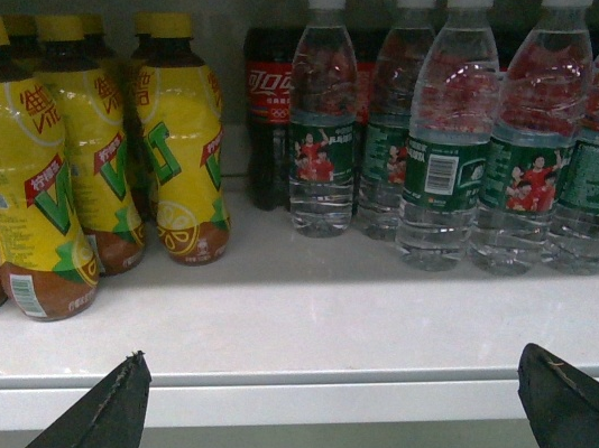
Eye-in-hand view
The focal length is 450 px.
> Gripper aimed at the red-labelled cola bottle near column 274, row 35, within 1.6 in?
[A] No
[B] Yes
[A] No
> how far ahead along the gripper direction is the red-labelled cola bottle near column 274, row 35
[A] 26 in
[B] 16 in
[B] 16 in
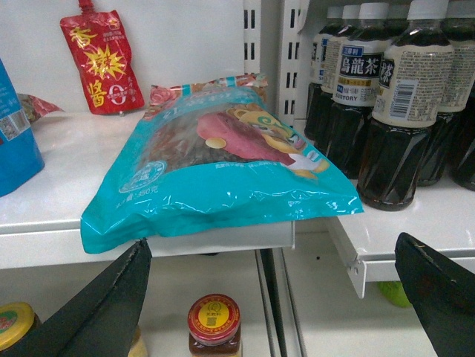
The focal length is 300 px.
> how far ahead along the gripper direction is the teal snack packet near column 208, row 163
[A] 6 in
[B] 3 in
[A] 6 in
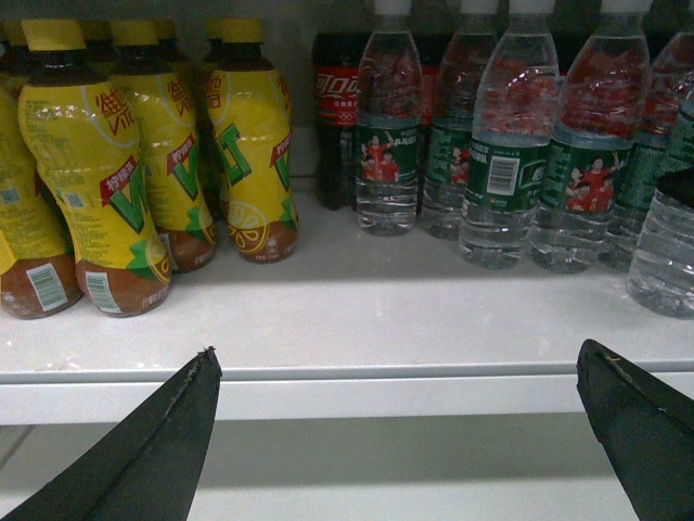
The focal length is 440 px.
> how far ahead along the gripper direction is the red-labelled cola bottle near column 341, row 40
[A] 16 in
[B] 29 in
[A] 16 in
